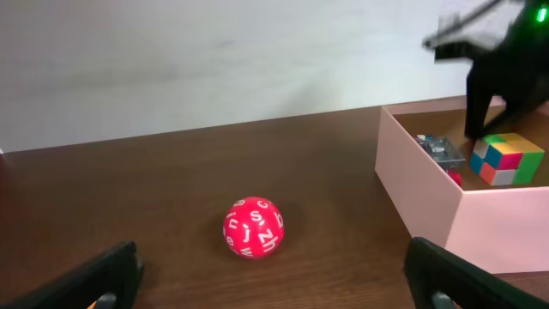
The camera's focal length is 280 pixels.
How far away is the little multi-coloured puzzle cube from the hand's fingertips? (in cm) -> It measures 38.0 cm.
